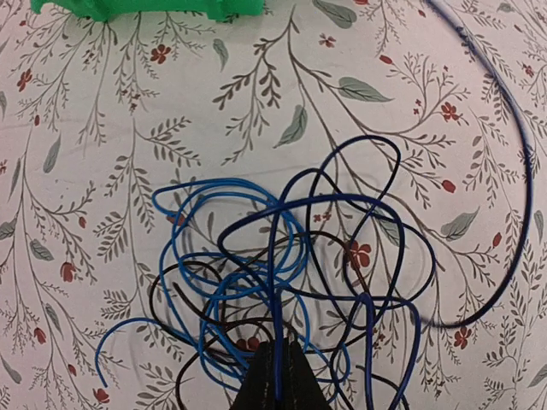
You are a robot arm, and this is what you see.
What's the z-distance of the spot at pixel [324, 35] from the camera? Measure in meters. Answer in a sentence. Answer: The distance between the lens and the spot at pixel [324, 35] is 0.156 meters.
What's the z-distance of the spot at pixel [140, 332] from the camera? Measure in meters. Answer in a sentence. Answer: The distance between the lens and the spot at pixel [140, 332] is 0.137 meters.
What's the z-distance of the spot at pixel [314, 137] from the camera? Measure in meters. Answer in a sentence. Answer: The distance between the lens and the spot at pixel [314, 137] is 0.149 meters.
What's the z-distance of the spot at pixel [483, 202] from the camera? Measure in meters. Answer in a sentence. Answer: The distance between the lens and the spot at pixel [483, 202] is 0.147 meters.
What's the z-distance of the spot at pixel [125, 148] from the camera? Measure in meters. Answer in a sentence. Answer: The distance between the lens and the spot at pixel [125, 148] is 0.148 meters.
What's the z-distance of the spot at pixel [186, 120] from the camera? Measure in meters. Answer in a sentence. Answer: The distance between the lens and the spot at pixel [186, 120] is 0.149 meters.
